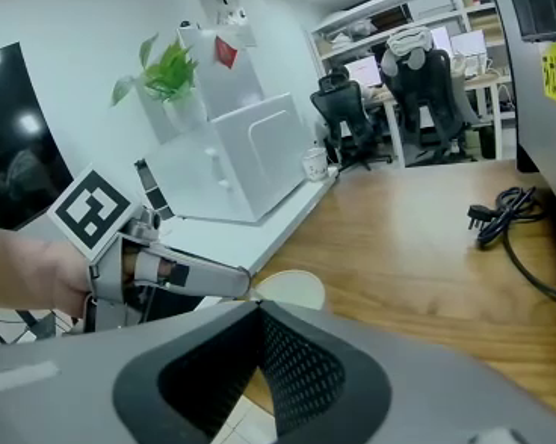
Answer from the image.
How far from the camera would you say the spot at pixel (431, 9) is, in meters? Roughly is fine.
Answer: Around 2.1 meters
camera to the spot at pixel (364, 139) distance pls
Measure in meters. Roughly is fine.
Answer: Around 2.2 meters
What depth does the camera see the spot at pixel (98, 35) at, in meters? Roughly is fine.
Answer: Around 0.9 meters
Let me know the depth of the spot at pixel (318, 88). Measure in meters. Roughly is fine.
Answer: Around 2.5 meters
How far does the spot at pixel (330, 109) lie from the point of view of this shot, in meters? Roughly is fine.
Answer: Around 2.0 meters
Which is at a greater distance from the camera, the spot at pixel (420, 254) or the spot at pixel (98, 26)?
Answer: The spot at pixel (98, 26)
